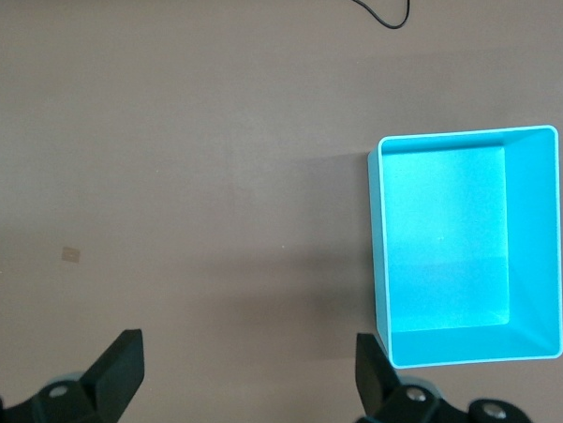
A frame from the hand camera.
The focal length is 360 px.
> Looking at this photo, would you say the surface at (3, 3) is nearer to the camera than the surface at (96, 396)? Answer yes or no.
No.
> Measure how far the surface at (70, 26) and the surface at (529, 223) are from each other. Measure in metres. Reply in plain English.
0.779 metres
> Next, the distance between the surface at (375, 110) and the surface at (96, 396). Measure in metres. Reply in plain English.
About 0.559 metres apart.
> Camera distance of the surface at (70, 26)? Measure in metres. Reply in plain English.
Its depth is about 0.576 metres.
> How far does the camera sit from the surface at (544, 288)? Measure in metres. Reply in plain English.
Roughly 0.519 metres from the viewpoint.
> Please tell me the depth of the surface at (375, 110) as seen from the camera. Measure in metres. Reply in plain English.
Somewhere near 0.582 metres.
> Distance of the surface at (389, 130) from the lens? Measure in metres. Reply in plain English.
Its depth is about 0.584 metres.
